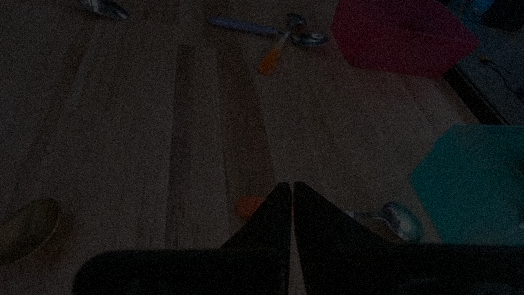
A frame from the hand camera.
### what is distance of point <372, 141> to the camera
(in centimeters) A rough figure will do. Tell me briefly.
Somewhere near 29 cm.

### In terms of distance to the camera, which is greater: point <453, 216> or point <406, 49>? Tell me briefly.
Farther: point <406, 49>

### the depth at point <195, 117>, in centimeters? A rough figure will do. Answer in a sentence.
It's about 25 cm away.

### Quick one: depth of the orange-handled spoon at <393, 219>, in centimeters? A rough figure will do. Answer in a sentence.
Its depth is about 22 cm.

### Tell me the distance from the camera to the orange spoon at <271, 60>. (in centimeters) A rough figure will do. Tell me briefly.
33 cm, roughly.

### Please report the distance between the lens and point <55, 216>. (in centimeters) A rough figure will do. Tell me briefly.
Roughly 16 cm.

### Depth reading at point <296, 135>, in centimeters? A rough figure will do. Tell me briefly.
About 27 cm from the camera.

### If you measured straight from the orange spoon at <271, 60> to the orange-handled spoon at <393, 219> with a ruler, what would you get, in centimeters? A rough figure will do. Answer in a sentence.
That's roughly 22 cm.

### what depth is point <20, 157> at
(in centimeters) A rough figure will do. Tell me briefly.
19 cm, roughly.

